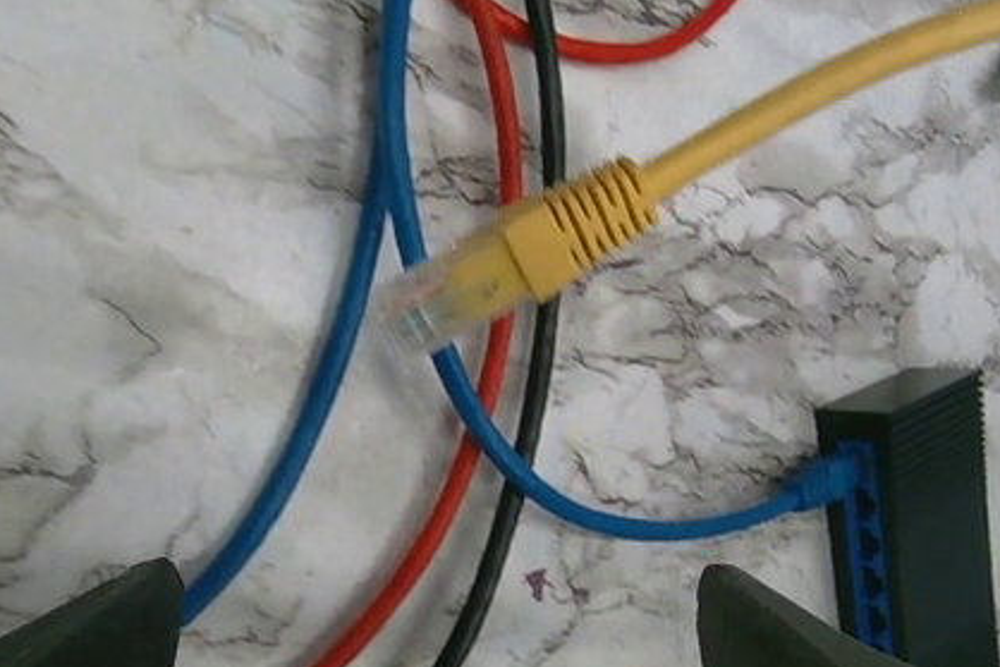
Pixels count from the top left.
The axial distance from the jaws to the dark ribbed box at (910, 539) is 10.5 cm.
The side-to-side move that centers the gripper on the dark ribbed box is 15.5 cm to the right.
